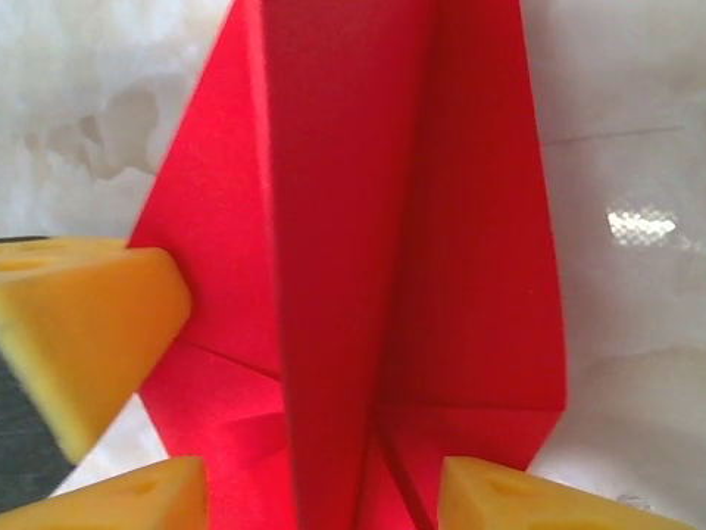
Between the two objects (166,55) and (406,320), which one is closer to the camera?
(406,320)

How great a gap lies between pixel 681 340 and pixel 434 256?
4.2 cm

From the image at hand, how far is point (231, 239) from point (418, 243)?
3.8 cm

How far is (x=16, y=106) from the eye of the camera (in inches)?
7.86

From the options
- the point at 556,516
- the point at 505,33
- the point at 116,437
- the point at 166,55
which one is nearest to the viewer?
the point at 556,516

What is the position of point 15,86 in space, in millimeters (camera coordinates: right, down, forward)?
(-121, -64, 199)

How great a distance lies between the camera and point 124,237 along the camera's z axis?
17.2cm

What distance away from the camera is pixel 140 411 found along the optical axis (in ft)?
0.57

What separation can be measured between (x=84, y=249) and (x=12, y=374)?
0.03 meters

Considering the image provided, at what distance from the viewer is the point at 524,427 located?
0.10 metres

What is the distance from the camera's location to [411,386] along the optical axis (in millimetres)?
105

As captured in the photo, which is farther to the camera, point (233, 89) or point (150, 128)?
point (150, 128)

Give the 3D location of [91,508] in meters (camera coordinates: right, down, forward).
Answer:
(-0.033, 0.031, 0.070)

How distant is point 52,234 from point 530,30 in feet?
0.54

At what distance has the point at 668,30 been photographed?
0.308ft

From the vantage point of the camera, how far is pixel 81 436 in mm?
92

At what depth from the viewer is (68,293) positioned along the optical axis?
9.4 centimetres

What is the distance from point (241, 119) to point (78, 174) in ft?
0.33

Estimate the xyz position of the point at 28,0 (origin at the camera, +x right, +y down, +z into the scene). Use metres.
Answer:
(-0.111, -0.091, 0.191)

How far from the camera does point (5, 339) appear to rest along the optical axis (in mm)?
86

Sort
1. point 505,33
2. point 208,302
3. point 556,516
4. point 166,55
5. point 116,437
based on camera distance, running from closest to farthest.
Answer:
1. point 556,516
2. point 505,33
3. point 208,302
4. point 166,55
5. point 116,437

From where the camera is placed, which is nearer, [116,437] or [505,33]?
[505,33]
